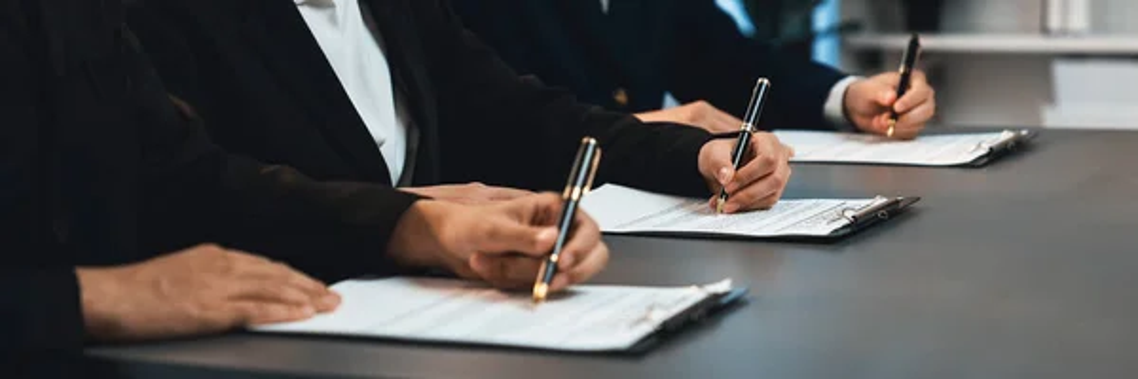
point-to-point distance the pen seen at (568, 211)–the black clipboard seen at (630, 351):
0.2 m.
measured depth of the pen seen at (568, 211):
2.1 m.
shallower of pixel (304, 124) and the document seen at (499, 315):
The document seen at (499, 315).
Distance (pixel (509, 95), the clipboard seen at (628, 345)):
1.0 m.
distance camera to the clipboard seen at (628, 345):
1.9 m.
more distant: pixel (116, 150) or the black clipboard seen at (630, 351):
Pixel (116, 150).
